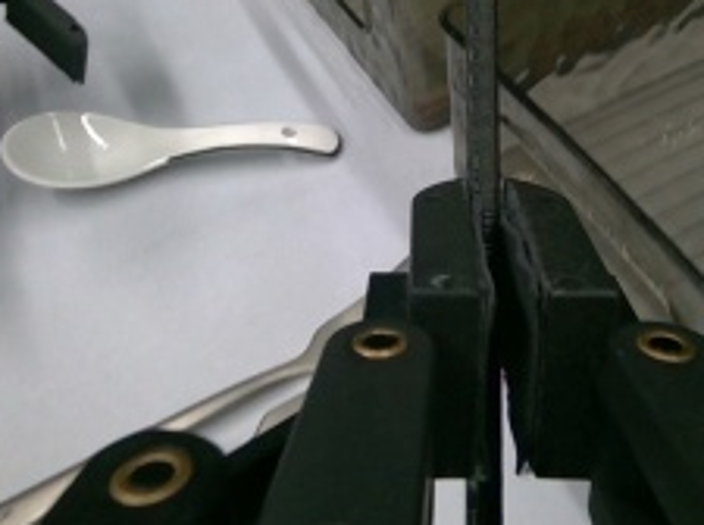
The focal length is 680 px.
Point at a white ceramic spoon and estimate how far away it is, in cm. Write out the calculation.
Position in the image: (67, 148)
Opposite edges: (1, 150), (339, 150)
Span in pixels = 339 − 1 = 338 px
Actual span ≈ 13.6 cm
Depth = focal length × actual span ÷ span in pixels = 680 × 13.6 ÷ 338 = 27.4 cm
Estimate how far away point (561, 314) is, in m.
0.07
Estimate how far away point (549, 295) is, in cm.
7.3
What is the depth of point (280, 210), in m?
0.27
